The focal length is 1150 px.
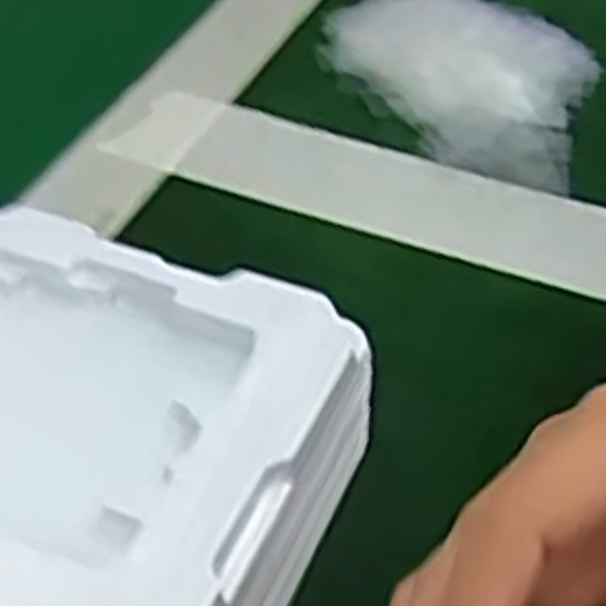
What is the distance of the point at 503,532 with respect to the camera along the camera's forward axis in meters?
0.230

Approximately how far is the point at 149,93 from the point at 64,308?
0.589 ft

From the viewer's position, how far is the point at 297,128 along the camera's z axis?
481 mm

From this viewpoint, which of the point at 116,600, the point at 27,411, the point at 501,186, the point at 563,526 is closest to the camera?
the point at 563,526

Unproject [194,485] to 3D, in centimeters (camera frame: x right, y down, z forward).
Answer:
(-2.6, 4.4, 28.8)

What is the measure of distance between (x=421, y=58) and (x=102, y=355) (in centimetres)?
24.4

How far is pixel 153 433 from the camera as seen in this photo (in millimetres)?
302

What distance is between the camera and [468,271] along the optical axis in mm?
421

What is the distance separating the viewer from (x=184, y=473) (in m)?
0.290

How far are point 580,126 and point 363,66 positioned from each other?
0.328ft

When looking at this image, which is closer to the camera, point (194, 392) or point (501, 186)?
point (194, 392)

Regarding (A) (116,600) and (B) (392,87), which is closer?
(A) (116,600)

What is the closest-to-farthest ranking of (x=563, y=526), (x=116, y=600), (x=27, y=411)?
(x=563, y=526), (x=116, y=600), (x=27, y=411)

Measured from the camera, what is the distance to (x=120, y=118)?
1.582 ft

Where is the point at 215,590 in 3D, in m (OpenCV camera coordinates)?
(-0.019, 0.064, 0.267)

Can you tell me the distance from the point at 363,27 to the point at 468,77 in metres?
0.059

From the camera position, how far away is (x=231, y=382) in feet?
1.028

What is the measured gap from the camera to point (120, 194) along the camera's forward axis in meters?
0.444

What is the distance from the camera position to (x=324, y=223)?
1.444 ft

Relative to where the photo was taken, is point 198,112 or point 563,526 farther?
point 198,112

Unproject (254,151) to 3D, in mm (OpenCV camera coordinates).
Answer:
(-20, -62, 474)

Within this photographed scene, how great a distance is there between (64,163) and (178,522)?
22.1cm

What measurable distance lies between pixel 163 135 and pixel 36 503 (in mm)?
217
